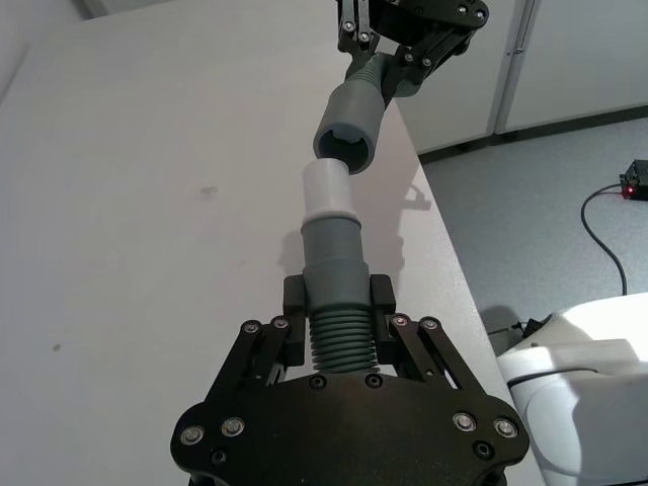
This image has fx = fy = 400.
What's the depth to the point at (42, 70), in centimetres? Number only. 55.4
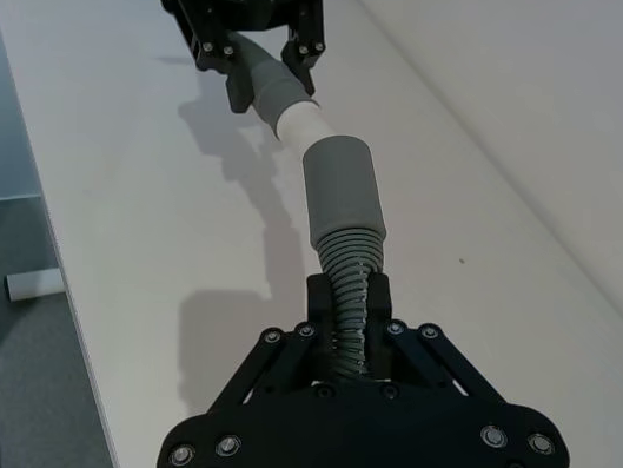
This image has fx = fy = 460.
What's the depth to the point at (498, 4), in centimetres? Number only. 48.6
